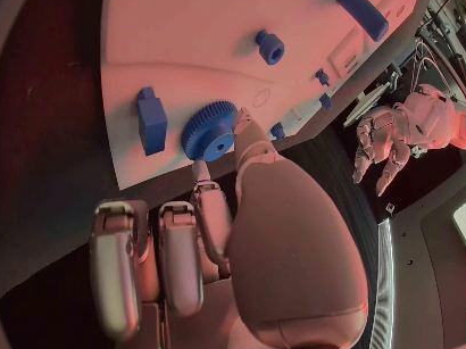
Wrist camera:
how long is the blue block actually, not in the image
~3.1 cm

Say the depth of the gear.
~12.4 cm

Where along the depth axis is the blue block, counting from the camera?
~6.4 cm

